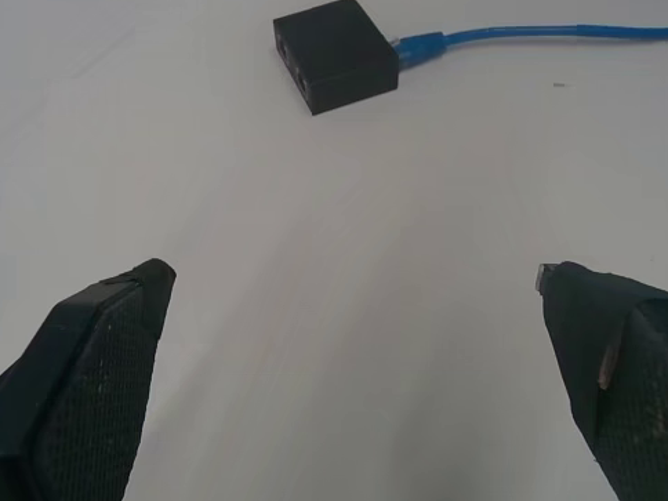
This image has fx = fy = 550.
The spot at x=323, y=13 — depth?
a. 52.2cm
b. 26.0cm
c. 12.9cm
b.
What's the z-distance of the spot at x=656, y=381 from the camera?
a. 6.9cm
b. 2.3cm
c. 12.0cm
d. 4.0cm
a.
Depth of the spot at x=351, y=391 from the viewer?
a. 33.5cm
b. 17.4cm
b.
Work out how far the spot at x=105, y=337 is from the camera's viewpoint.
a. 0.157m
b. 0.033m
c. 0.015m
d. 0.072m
d.
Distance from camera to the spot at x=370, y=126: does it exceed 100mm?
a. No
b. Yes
b.
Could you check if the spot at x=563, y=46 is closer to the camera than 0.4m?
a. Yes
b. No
a.
